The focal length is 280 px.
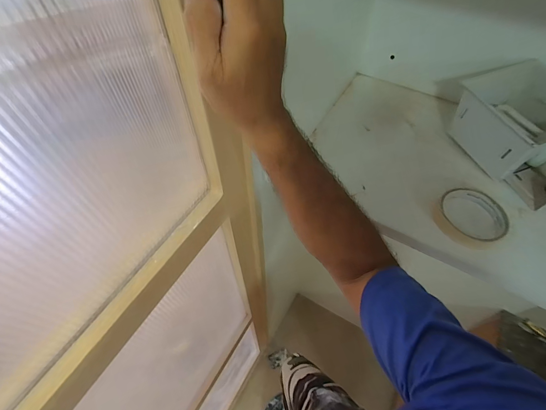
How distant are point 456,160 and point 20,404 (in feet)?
1.977

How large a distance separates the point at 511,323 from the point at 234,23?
1217mm

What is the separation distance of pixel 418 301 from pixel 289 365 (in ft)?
2.100

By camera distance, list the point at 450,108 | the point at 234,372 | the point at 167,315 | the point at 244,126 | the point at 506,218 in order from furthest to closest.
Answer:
the point at 234,372 > the point at 167,315 > the point at 450,108 > the point at 506,218 > the point at 244,126

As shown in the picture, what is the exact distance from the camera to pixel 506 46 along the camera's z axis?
0.421 meters

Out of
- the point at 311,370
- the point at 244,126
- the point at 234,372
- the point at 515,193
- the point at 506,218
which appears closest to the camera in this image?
the point at 244,126

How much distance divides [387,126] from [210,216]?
13.65 inches

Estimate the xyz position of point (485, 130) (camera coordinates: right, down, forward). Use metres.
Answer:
(0.304, -0.106, 0.406)

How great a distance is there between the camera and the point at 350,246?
302 mm

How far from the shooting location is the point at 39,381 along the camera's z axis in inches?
9.92

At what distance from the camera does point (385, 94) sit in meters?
0.533

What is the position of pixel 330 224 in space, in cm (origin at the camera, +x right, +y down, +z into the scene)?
(6.0, 2.0, 29.4)

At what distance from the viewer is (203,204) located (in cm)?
36.0

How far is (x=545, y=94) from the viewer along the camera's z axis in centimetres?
42.8

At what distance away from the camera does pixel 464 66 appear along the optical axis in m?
0.489

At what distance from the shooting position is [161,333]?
84.0cm

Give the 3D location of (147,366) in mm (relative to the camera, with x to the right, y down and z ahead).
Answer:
(-352, 451, 791)

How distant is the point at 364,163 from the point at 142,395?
812mm

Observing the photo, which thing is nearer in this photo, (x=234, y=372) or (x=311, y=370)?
(x=311, y=370)

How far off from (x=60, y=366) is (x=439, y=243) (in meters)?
0.441

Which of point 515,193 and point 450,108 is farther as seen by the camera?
point 450,108

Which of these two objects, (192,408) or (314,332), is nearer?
(192,408)

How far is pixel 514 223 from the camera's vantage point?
38.8 cm
